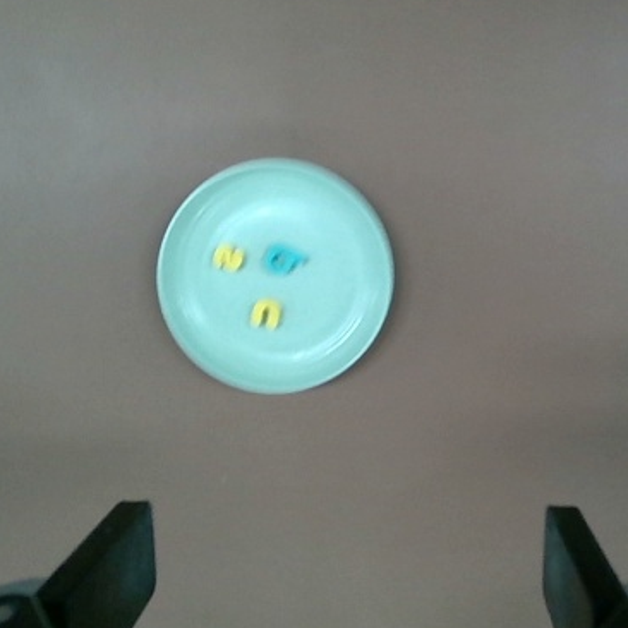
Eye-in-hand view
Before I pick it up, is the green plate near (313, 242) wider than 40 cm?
no

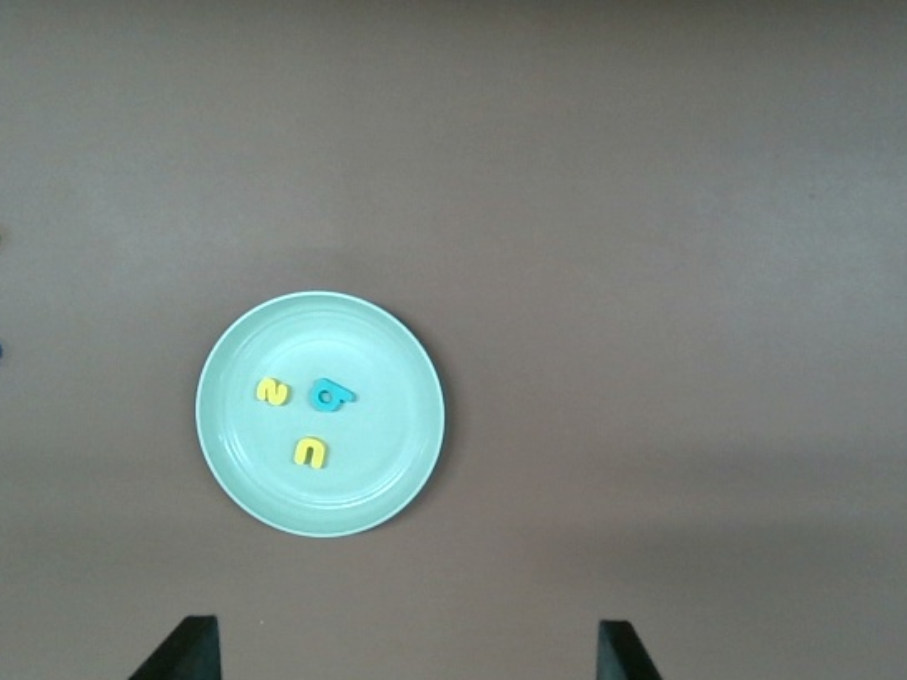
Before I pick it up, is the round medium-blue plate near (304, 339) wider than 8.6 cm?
yes

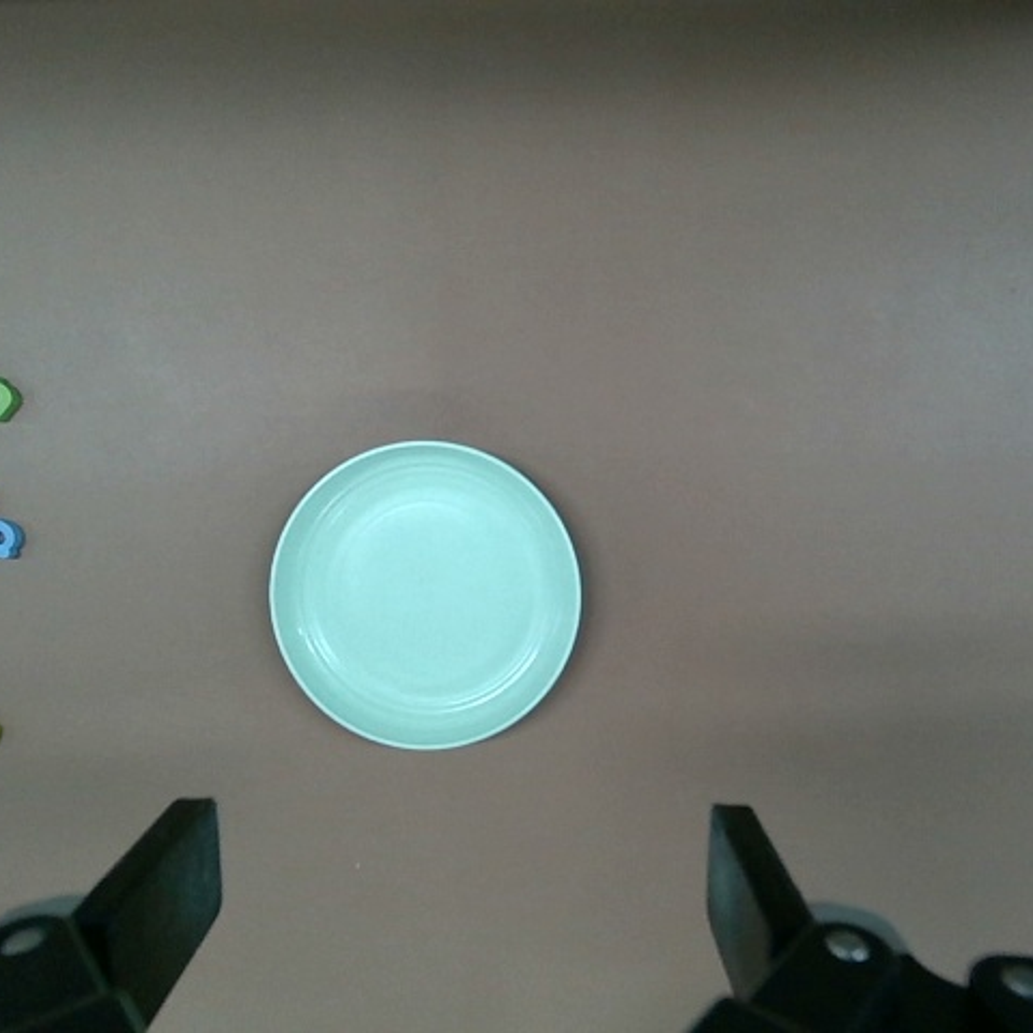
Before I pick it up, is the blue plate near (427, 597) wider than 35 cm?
no

